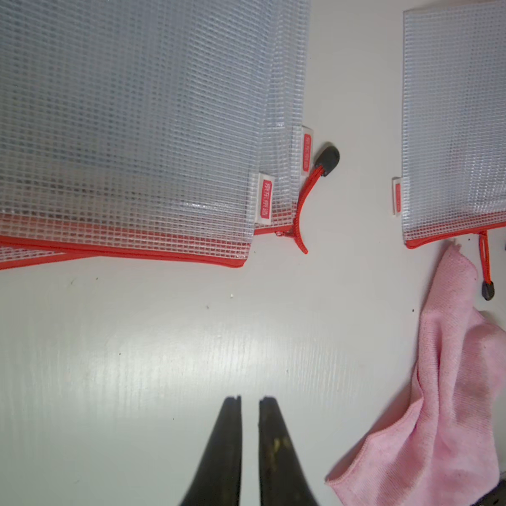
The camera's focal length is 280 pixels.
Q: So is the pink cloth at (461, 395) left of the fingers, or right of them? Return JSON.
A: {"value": "right"}
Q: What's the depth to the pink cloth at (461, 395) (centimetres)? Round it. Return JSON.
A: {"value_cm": 29}
